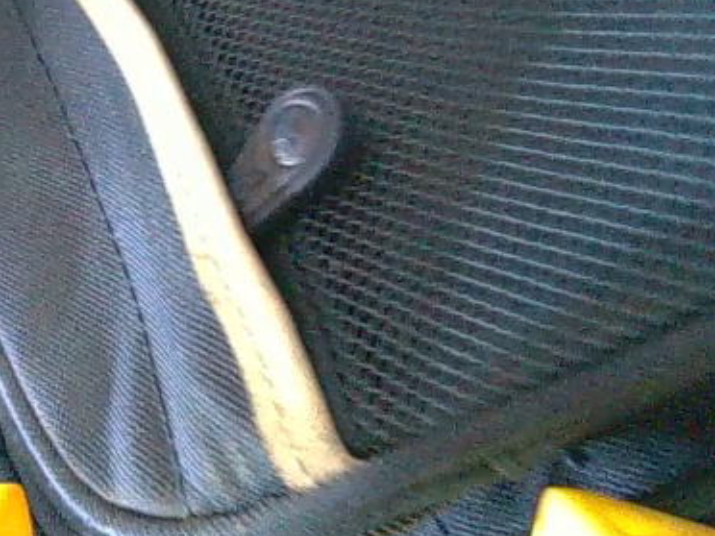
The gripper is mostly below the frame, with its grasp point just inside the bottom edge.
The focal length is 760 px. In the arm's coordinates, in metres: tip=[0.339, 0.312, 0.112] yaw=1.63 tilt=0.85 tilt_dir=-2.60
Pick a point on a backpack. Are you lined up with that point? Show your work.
Backpack: at (341, 175)
Where the gripper would land if lowered straight down: (284, 523)
Offset right in the picture ≈ 0.009 m
Offset up in the picture ≈ 0.045 m
Picture right, in the arm's axes = (cos(yaw), sin(yaw)) = (cos(1.63), sin(1.63)) = (-0.059, 0.998)
Picture up, in the arm's axes = (-sin(yaw), cos(yaw)) = (-0.998, -0.059)
Move = offset right × picture right + offset up × picture up = 0.009 × (-0.059, 0.998) + 0.045 × (-0.998, -0.059) = (-0.045, 0.006) m
New position = tip + move = (0.339, 0.312) + (-0.045, 0.006) = (0.294, 0.318) m
Distance to move = √((-0.045)² + 0.006²) = 0.045 m
Lined up (within 0.02 m)? 0.045 ≥ 0.02, so no
